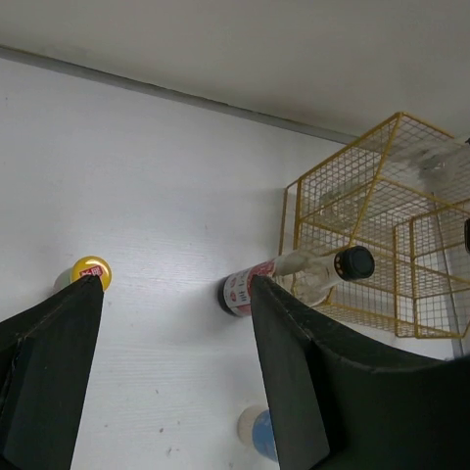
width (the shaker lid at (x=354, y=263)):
3.5 centimetres.
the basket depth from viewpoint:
47.0 centimetres.
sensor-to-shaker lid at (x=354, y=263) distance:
34.5 centimetres.
